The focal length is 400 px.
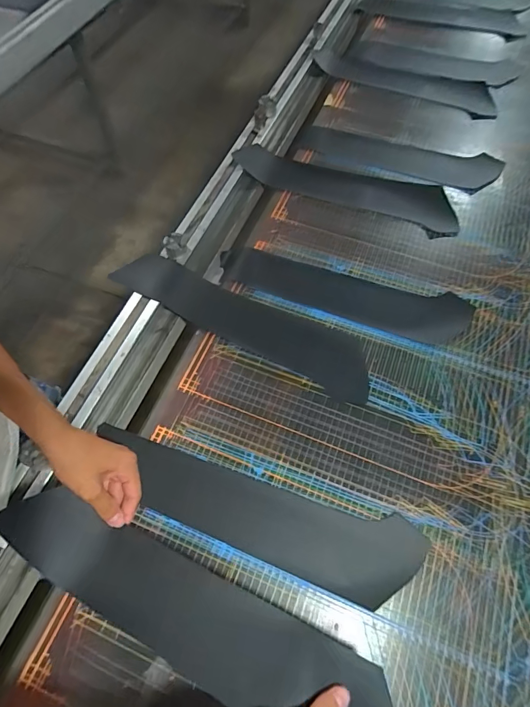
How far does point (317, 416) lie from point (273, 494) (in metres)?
0.13

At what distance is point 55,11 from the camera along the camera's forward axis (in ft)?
3.77

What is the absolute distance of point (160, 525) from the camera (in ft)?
1.76

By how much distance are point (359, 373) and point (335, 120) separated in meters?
0.67

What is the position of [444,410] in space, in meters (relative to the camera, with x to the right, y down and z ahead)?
(0.276, 0.087, 0.619)

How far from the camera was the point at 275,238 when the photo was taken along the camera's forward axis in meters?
0.77

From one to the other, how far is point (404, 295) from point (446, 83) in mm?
786

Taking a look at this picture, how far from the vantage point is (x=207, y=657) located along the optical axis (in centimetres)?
38.9

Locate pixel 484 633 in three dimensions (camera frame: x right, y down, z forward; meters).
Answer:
(0.264, 0.336, 0.484)

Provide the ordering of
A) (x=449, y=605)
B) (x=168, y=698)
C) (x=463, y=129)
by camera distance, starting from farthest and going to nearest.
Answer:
(x=463, y=129) > (x=449, y=605) > (x=168, y=698)

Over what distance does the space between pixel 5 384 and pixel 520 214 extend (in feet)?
3.17

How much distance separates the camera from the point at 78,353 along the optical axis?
4.891 feet

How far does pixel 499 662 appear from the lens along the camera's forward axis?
18.55 inches

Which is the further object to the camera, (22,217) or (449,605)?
(22,217)

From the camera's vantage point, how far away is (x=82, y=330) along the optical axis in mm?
1516

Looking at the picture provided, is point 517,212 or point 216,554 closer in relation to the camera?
point 216,554

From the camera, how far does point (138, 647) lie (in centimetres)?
47.8

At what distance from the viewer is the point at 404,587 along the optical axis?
1.635ft

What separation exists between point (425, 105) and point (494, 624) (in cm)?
113.5

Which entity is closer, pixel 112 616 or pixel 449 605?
pixel 112 616

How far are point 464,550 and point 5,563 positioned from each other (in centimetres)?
59.3

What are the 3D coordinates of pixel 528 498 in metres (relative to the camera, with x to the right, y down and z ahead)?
(0.365, 0.201, 0.560)

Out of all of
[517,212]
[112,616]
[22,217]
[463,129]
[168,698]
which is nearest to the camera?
[112,616]
